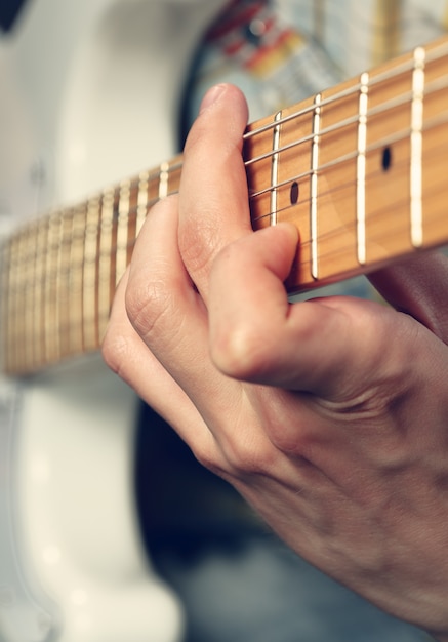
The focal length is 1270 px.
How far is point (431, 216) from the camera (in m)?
0.282
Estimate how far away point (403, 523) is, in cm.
34.1
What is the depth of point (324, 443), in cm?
32.4
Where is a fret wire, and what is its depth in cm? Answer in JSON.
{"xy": [416, 150], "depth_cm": 28.7}
